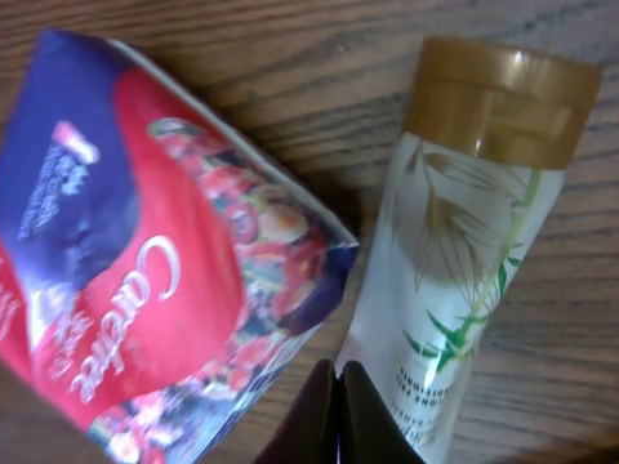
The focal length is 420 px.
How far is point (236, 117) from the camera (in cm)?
16.9
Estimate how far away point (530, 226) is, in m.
0.11
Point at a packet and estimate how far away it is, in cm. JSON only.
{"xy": [155, 264], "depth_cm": 12.2}
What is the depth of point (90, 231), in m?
0.13
